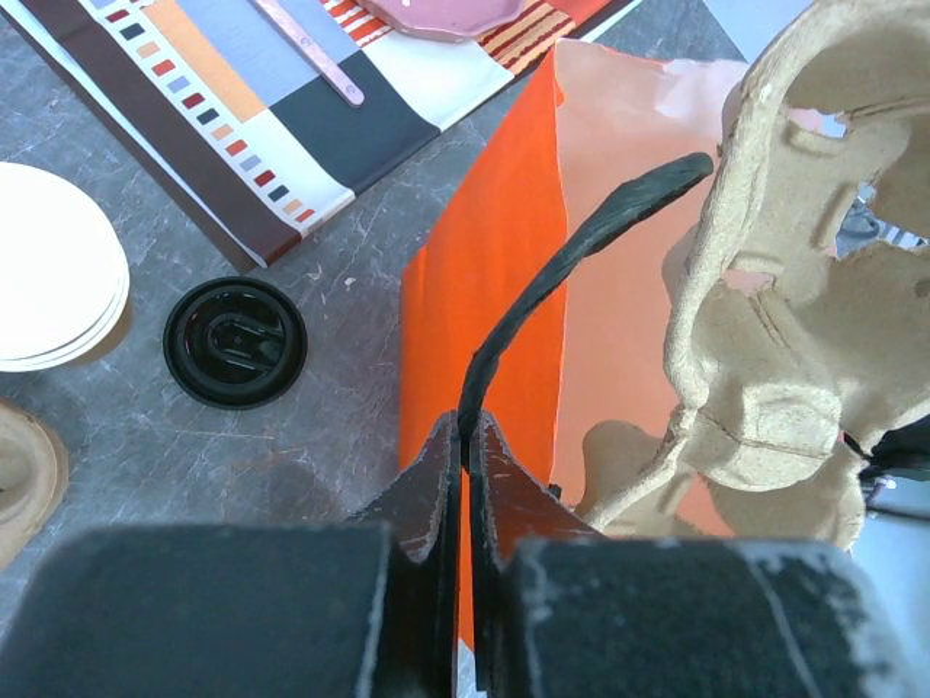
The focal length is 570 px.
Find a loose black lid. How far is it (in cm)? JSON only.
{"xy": [233, 342], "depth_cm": 36.6}
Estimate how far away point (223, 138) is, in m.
0.398
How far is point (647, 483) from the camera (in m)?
0.148
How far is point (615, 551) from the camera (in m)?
0.033
